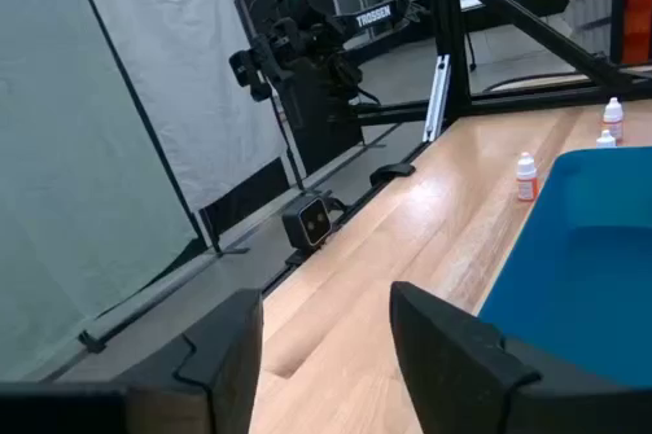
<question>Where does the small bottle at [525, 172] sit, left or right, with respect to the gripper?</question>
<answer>right</answer>
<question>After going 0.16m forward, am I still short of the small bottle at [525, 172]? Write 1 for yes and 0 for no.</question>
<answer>1</answer>
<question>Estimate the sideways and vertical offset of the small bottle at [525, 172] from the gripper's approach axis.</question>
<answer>0.232m to the right and 0.044m down</answer>
